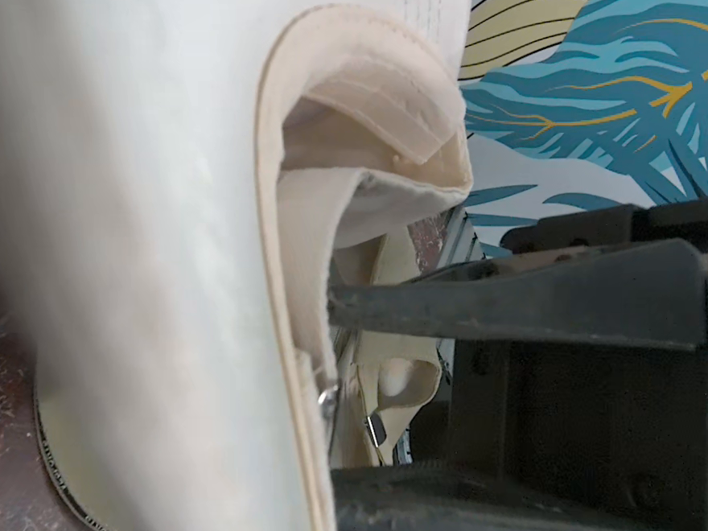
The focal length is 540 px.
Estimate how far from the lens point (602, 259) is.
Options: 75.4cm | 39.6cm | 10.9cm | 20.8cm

10.9cm

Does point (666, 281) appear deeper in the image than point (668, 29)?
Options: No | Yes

No

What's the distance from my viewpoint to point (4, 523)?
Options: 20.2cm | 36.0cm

20.2cm

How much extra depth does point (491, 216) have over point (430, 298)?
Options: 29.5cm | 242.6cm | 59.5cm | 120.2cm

59.5cm

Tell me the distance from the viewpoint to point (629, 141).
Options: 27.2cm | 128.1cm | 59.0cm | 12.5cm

59.0cm

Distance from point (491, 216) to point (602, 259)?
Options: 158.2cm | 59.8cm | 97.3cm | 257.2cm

59.8cm

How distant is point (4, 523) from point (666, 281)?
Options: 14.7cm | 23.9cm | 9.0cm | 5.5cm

23.9cm

